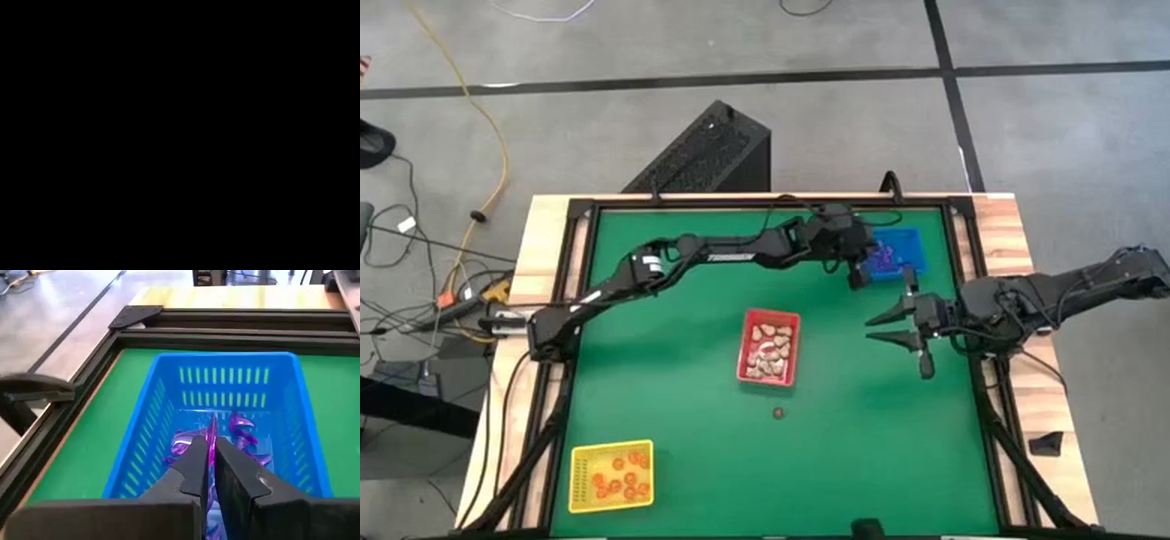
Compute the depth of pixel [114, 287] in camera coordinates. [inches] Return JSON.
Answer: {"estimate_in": 95.8}
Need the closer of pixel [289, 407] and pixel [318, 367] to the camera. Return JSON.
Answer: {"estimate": "pixel [289, 407]"}
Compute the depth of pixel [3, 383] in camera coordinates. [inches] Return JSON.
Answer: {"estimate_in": 8.7}
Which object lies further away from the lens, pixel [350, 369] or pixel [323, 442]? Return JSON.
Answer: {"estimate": "pixel [350, 369]"}
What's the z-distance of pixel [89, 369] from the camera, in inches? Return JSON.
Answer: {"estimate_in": 10.5}
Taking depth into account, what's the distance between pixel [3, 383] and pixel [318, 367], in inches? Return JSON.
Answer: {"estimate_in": 11.8}
